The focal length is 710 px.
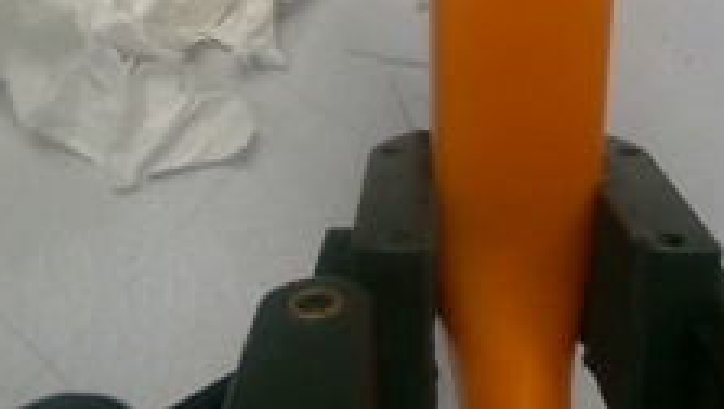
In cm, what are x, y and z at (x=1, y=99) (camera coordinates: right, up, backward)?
(-10.7, 3.2, -22.1)

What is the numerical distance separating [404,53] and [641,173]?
4.75 inches

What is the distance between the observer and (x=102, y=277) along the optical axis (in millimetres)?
189

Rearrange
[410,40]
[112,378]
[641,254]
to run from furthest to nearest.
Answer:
[410,40] → [112,378] → [641,254]

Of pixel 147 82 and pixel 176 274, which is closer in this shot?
pixel 176 274

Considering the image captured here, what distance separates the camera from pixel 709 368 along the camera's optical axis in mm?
73

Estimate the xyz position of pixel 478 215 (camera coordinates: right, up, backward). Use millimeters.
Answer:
(15, -1, -89)

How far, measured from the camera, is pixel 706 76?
0.181 meters

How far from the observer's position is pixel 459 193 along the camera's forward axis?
0.293ft

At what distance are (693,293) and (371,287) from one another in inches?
1.37

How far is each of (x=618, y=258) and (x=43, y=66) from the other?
0.198 m

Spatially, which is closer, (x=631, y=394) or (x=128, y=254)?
(x=631, y=394)

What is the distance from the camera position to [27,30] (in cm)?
23.2

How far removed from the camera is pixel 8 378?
0.181 meters

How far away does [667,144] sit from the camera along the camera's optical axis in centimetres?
17.5

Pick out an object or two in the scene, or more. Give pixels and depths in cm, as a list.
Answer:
- scraps [76, 8]: 23.3 cm

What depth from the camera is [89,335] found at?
182 mm
